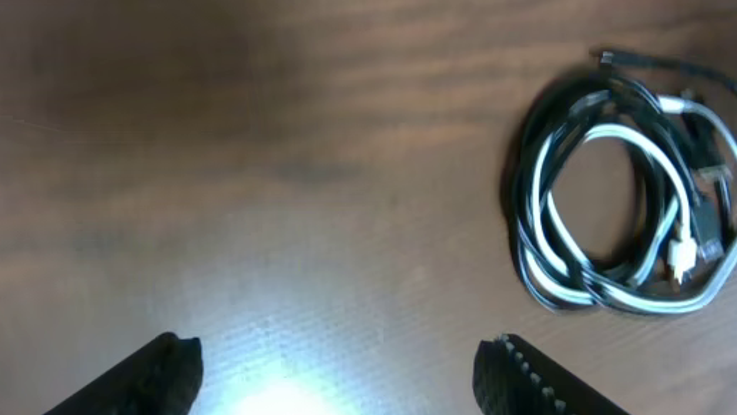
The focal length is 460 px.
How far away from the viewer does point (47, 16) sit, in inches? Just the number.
6.3
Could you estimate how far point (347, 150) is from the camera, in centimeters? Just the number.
19.9
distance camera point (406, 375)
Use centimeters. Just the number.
21.1
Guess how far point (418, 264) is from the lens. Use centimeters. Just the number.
21.2
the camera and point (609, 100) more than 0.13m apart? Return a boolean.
true
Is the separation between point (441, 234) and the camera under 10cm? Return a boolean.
false
